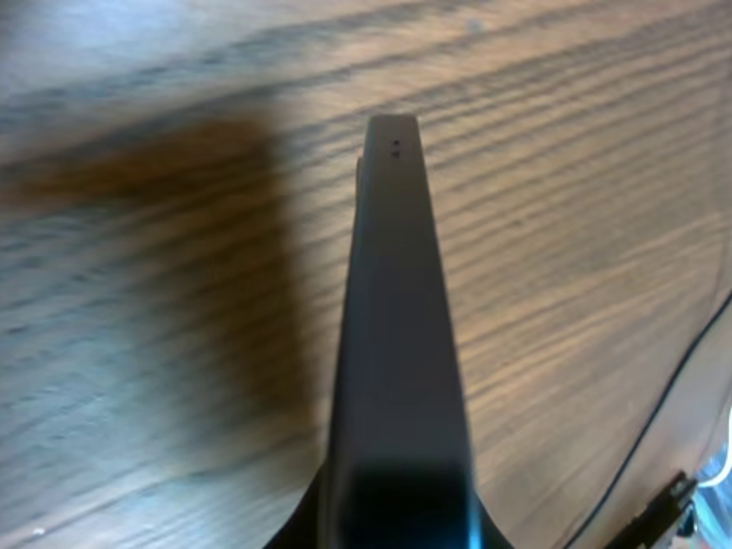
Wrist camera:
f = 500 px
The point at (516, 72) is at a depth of 15 cm.
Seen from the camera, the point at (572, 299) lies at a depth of 23 cm.
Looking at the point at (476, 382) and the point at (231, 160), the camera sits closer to the point at (231, 160).
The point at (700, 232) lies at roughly 29 cm from the camera.
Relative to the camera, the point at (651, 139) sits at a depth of 21 cm.
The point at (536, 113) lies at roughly 16 cm from the camera.
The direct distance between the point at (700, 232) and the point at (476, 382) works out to 19 cm.
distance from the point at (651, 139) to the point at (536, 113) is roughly 8 cm
